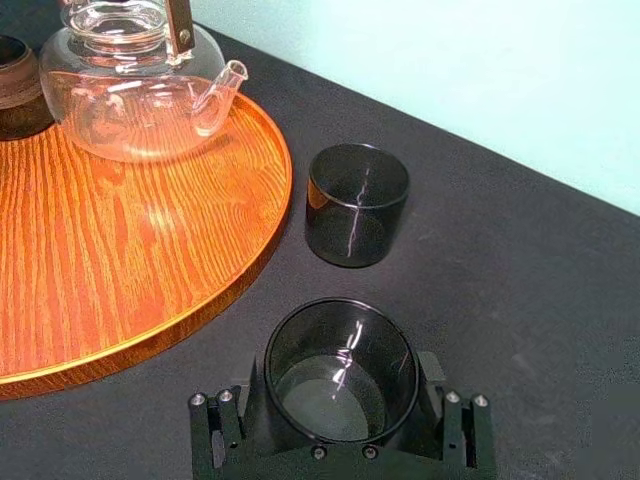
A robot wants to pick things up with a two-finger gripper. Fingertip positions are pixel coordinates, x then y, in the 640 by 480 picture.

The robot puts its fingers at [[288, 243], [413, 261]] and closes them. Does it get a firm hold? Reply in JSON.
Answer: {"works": false, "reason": "slips"}

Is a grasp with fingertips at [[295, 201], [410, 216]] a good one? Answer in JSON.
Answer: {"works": true}

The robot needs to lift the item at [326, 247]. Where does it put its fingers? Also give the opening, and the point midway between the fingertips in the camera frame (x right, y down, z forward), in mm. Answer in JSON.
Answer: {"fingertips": [[292, 193], [415, 217]], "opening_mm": 85, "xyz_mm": [21, -28, 269]}

